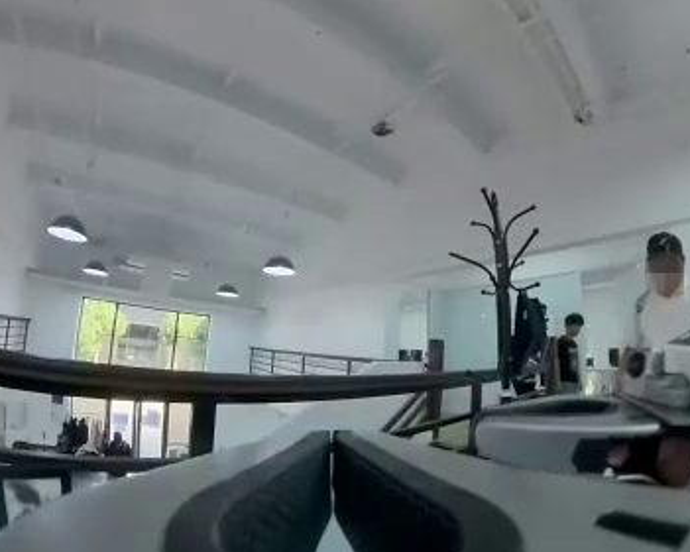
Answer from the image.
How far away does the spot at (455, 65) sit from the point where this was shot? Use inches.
93.0
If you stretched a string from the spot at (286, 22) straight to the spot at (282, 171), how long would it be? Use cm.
227.5
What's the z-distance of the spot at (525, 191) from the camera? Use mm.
2934
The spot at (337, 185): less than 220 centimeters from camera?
no
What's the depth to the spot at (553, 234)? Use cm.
263.2
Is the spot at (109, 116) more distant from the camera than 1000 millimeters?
yes
